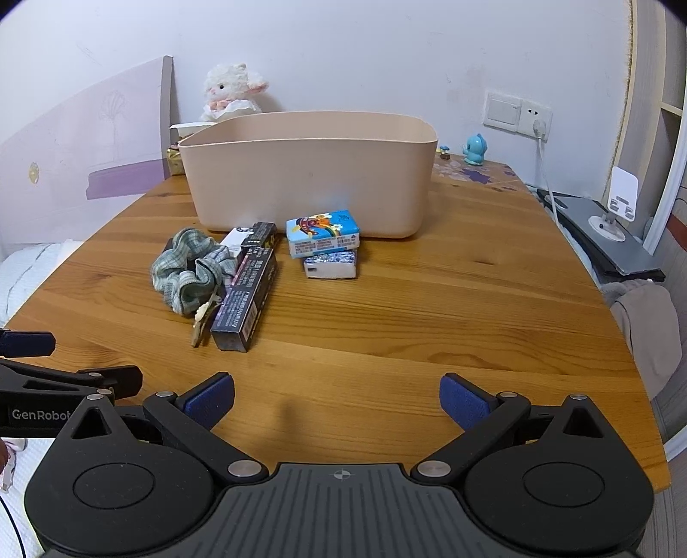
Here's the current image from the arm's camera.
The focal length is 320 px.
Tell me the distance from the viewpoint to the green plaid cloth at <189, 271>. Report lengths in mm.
It's roughly 250 mm from the lens.
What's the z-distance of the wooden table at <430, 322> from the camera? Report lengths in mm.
The wooden table at <430, 322> sits about 264 mm away.
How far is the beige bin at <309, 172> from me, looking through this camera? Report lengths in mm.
Looks like 299 mm.
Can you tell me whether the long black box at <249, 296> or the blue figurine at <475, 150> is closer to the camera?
The long black box, it seems.
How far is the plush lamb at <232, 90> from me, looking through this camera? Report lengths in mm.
The plush lamb at <232, 90> sits about 560 mm away.
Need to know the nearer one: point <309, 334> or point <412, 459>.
Looks like point <412, 459>.
